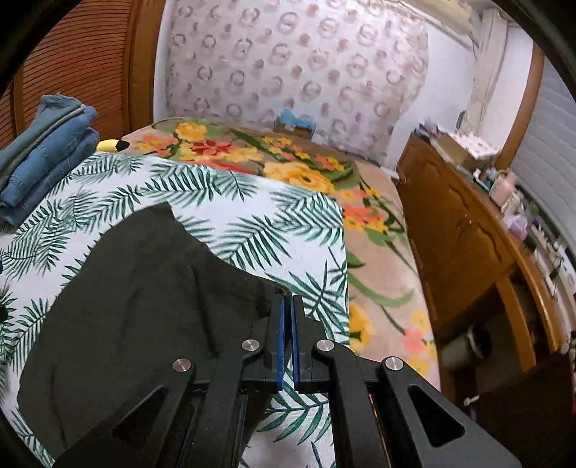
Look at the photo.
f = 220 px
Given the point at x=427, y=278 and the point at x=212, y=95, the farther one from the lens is the point at x=212, y=95.
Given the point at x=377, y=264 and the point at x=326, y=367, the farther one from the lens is the point at x=377, y=264.
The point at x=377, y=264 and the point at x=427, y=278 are 2.8 feet apart.
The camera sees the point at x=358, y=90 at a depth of 4.6 feet.
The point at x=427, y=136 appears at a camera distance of 4.5 feet.
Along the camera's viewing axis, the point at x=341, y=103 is 5.0 feet out.
